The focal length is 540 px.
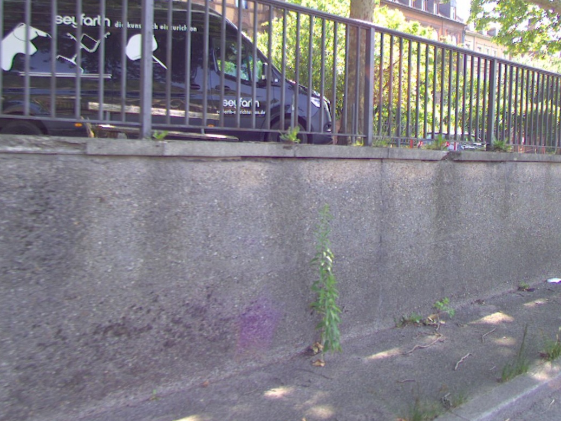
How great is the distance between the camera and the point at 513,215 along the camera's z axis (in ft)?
18.8

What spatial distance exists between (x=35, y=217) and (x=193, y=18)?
4.86 feet

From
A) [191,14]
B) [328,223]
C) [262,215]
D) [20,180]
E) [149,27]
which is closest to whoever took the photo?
[20,180]

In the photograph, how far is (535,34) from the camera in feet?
87.1

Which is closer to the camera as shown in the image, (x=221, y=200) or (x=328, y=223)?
(x=221, y=200)

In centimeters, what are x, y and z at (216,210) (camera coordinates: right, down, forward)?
(-40, 0, 340)

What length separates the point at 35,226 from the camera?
8.92 ft

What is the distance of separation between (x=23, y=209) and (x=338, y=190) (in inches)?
86.5

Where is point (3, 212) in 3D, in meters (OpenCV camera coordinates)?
(-1.33, 0.01, 2.61)

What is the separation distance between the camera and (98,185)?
2.89 metres

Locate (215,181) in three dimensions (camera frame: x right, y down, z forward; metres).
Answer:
(-0.40, -0.18, 3.36)

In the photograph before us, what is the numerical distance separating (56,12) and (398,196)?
2904mm

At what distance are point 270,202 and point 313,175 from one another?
0.43m

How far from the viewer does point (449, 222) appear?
501 centimetres

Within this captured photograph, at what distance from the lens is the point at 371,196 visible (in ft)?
14.0

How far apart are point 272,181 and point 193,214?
66cm

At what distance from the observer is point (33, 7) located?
8.91ft

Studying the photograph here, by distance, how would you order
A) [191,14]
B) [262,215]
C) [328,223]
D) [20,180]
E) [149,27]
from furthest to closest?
[328,223], [262,215], [191,14], [149,27], [20,180]

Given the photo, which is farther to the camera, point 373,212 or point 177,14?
point 373,212

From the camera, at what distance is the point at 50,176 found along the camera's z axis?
9.02ft

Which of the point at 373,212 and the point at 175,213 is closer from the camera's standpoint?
the point at 175,213

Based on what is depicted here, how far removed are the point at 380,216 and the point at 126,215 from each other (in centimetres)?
216

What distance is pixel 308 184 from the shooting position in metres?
3.86
